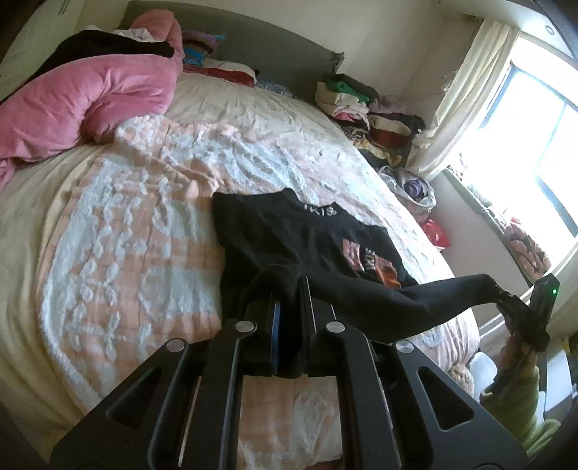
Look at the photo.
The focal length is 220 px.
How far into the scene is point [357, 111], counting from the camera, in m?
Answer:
Maybe 1.540 m.
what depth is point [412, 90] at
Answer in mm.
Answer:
About 1964 mm.
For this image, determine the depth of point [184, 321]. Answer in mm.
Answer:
About 198 mm.
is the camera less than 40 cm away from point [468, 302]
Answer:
Yes
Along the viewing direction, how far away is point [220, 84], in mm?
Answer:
I'd say 1125 mm.
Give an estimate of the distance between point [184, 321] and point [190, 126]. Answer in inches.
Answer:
approx 19.5 in
